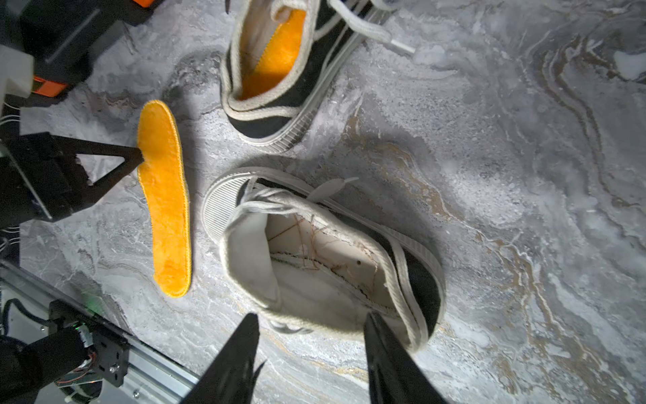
Fingertips to the orange insole at (162, 181): how far? Answer in a sentence.
Answer: The orange insole at (162, 181) lies roughly 28.5 cm from the fingertips.
how far do I still have to push forward to be even with the shoe at (321, 267)
Answer in a sentence.
Answer: The remaining forward travel before the fingers are even with the shoe at (321, 267) is 10.3 cm.
Side offset from my fingertips to the shoe at (321, 267)? Answer in a sentence.
Answer: The sideways correction needed to align the end effector with the shoe at (321, 267) is 0.7 cm right.
